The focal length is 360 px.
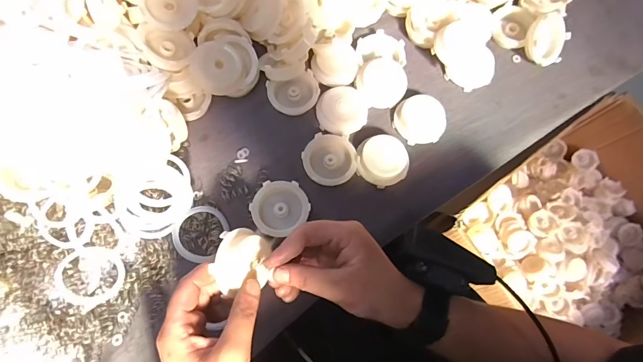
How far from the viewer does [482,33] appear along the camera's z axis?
0.409 metres

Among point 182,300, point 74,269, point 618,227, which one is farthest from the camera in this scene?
point 618,227

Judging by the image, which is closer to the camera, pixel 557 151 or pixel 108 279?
pixel 108 279

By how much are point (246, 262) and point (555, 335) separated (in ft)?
0.853

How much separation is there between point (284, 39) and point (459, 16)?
198 millimetres

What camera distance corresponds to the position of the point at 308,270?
0.863 ft

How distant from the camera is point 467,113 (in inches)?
15.84

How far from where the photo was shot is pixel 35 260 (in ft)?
1.055

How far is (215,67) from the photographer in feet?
1.196

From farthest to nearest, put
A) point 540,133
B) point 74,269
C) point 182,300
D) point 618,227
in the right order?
point 618,227, point 540,133, point 74,269, point 182,300

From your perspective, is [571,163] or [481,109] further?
[571,163]

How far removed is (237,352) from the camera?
0.775 feet

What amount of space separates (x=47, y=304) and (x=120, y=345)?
0.244ft

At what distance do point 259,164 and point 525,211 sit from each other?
678 millimetres

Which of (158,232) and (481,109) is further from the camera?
(481,109)

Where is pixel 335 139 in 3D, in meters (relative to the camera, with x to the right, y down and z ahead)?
(0.014, -0.042, 0.372)

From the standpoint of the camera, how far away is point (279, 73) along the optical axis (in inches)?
15.27

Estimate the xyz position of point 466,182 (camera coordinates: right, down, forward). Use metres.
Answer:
(0.151, 0.002, 0.382)

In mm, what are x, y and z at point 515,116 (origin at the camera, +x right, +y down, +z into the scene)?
(214, -72, 405)

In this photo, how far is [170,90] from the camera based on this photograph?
14.40 inches

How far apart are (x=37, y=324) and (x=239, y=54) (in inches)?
12.34

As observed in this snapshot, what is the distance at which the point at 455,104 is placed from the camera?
1.326ft
